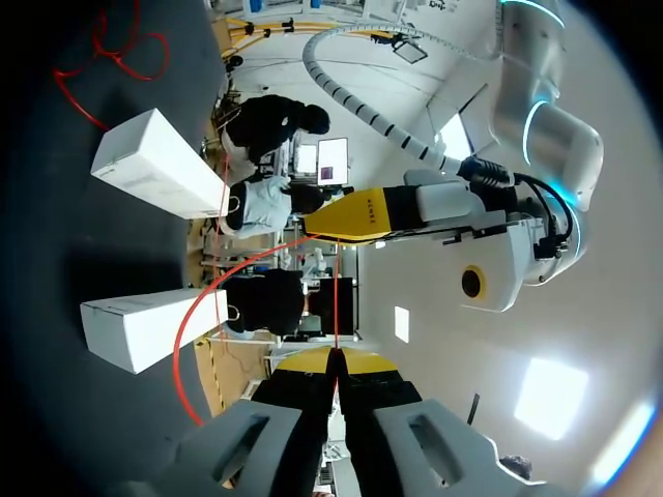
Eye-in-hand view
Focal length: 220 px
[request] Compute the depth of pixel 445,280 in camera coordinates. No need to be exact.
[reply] 95 in
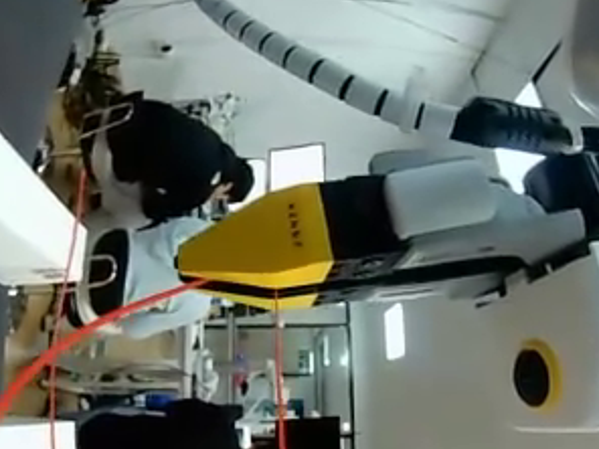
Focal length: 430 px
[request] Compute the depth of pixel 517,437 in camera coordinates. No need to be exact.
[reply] 85 in
